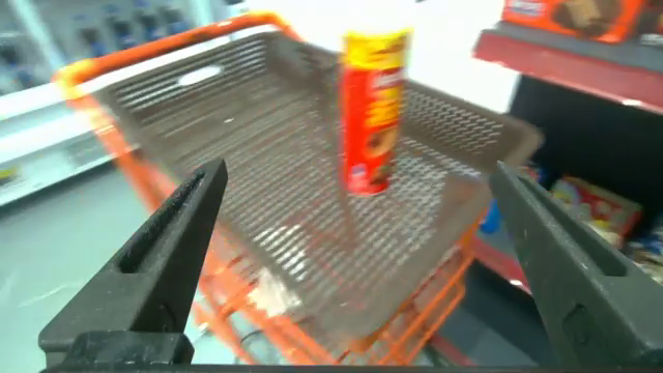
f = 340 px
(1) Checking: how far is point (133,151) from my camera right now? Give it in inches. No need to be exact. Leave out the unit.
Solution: 19
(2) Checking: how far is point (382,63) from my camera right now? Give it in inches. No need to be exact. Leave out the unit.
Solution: 13
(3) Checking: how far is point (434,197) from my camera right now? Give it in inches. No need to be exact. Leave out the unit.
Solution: 18
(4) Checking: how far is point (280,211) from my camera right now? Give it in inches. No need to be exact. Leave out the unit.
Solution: 18
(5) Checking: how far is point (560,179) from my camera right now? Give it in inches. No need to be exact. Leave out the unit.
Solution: 30
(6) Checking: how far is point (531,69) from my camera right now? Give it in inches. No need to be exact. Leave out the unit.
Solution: 20
